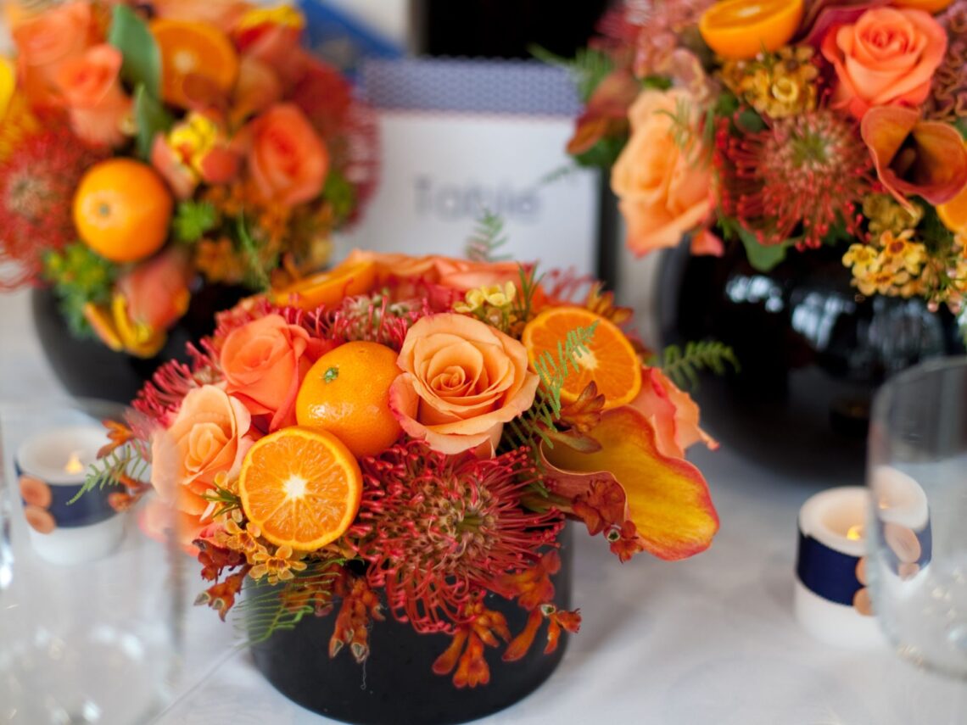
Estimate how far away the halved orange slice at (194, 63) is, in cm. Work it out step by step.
Endpoints: (194, 21), (194, 107)
Physical span ≈ 6.0 cm
Span in the image = 107 - 21 = 86 px
Focal length ≈ 990 px
Distance = focal length · physical span / span in the image = 990 · 6.0 / 86 = 69.1 cm
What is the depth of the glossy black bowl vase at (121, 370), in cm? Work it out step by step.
Endpoints: (30, 296), (251, 293)
Physical span ≈ 16.3 cm
Span in the image = √((251 - 30)² + (296 - 293)²) = 221 px
Distance = focal length · physical span / span in the image = 990 · 16.3 / 221 = 73.0 cm
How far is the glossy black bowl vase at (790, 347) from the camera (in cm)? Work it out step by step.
Endpoints: (659, 343), (962, 343)
Physical span ≈ 18.7 cm
Span in the image = 962 - 659 = 303 px
Distance = focal length · physical span / span in the image = 990 · 18.7 / 303 = 61.1 cm
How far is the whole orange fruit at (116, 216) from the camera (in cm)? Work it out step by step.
Endpoints: (122, 157), (122, 263)
Physical span ≈ 7.0 cm
Span in the image = 263 - 157 = 106 px
Distance = focal length · physical span / span in the image = 990 · 7.0 / 106 = 65.4 cm
